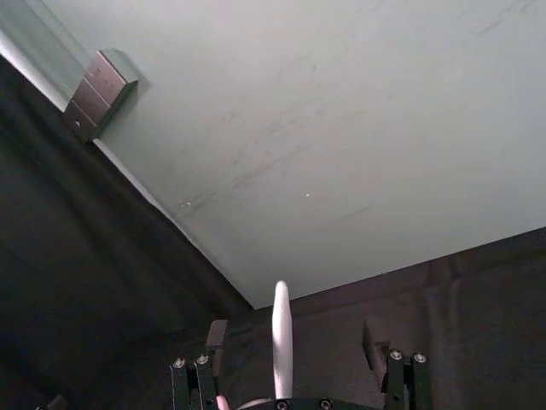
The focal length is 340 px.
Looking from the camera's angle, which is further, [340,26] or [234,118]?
[234,118]

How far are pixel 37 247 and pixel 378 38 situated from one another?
89.2 centimetres

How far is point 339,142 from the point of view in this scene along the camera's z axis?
674 mm

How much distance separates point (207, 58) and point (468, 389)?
67.3cm

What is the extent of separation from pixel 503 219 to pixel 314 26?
50.5cm

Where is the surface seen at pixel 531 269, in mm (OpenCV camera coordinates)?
(224, 55, 288)

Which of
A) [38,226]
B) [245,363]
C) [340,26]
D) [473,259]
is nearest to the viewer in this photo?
[473,259]

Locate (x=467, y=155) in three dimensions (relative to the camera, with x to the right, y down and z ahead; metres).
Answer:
(0.350, -0.091, 0.600)

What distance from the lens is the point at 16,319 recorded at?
77.7 centimetres

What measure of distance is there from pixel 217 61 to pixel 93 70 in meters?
0.304

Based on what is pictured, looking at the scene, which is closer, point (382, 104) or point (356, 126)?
point (382, 104)

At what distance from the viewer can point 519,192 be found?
0.602 meters

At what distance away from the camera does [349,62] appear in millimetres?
590

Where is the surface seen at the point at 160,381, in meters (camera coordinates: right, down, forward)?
(-0.192, 0.302, 0.573)

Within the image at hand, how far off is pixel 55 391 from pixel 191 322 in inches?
14.02

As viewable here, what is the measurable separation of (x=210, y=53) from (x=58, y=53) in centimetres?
42.3

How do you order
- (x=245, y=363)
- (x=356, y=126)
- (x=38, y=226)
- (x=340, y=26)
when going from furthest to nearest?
(x=38, y=226) > (x=356, y=126) > (x=340, y=26) > (x=245, y=363)

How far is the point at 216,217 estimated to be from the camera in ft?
3.018

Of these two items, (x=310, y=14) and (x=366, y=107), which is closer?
(x=310, y=14)

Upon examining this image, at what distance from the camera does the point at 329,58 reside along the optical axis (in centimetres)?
59.7

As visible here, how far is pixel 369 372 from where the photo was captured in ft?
1.044

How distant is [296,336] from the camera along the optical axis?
42.5 centimetres

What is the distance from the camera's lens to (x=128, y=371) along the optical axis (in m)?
0.722
